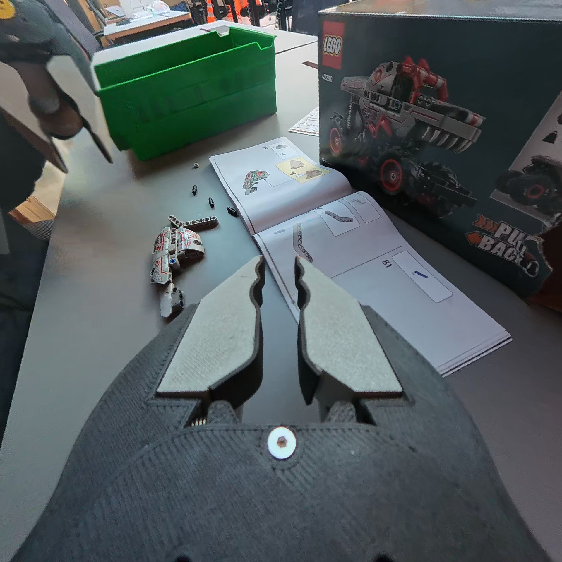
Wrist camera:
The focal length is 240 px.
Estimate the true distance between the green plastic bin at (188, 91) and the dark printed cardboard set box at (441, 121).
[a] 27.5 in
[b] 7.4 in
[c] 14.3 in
c
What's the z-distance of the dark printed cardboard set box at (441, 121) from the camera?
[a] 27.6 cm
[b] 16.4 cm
b
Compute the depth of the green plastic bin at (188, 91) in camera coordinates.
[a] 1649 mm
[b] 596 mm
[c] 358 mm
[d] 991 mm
c
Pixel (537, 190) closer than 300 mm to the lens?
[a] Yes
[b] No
a
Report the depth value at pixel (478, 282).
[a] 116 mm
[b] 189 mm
b
